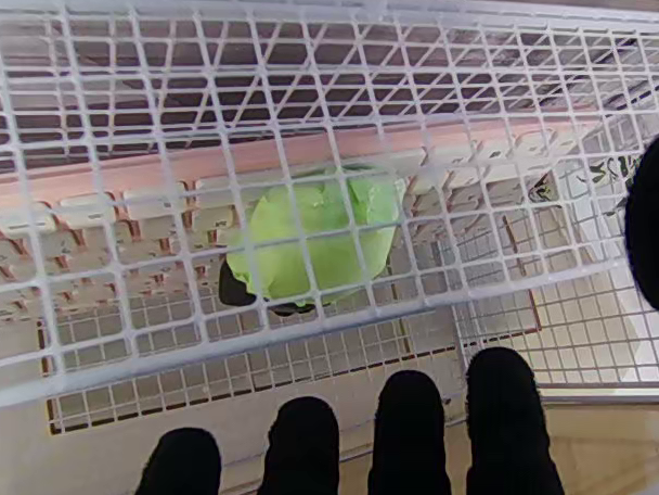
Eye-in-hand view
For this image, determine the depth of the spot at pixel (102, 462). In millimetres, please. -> 351 mm
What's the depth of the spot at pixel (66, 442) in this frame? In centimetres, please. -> 35.1 cm
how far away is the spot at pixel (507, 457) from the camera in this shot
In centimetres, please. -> 11.7 cm
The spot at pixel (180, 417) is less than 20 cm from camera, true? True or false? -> false
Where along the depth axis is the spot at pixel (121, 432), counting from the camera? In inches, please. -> 14.1 in
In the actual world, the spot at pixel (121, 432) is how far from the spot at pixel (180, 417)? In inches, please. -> 1.3 in
